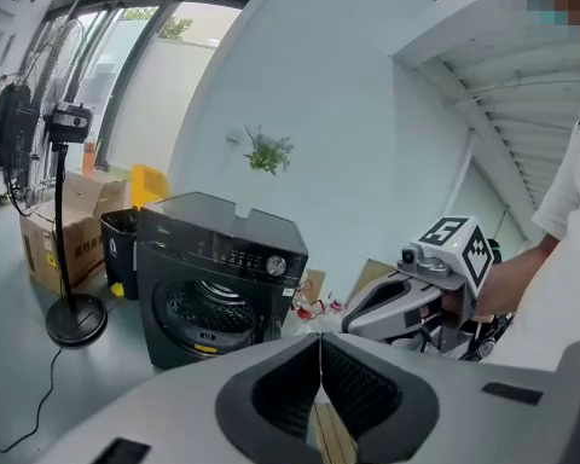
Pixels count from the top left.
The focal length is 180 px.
How far into the scene is the spot at (x=349, y=259), counting from the camera, in millimetres? Leave out the unit.
1450

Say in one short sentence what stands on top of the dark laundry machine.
A white vase holding a green leafy plant stands on top of the machine.

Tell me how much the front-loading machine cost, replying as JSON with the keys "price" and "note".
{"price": null, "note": "The photo doesn't show what the machine cost, so I can't tell."}

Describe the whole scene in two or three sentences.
A wide-angle view shows a bright room with pale walls, large windows on the left and a sloping white ceiling on the right. A dark front-loading laundry machine stands near the middle, with a standing fan, cardboard boxes and a bin to its left. On the right, a person in a white top holds a gripper device carrying black-and-white square markers, and another gripper's dark jaws fill the bottom of the view.

Find out if the drum at pixel (x=209, y=303) is farther than 400 mm from the camera
(Y/N)
Y

What's the distance between the drum at pixel (x=209, y=303) and the spot at (x=295, y=134), in millimetres? Leave out the unit.
1169

